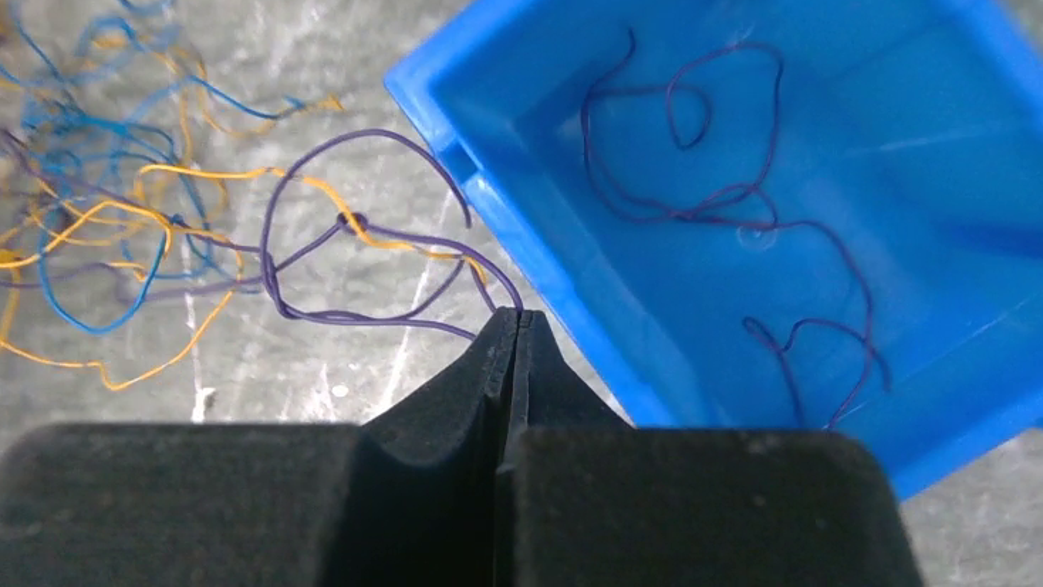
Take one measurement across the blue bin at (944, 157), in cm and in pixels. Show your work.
Real size: about 14.9 cm
Opposite edges: (584, 351), (1015, 29)
Apparent size = sqrt((1015 - 584)^2 + (351 - 29)^2) = 538 px
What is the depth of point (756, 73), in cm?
27.8
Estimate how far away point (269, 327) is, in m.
0.330
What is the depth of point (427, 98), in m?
0.190
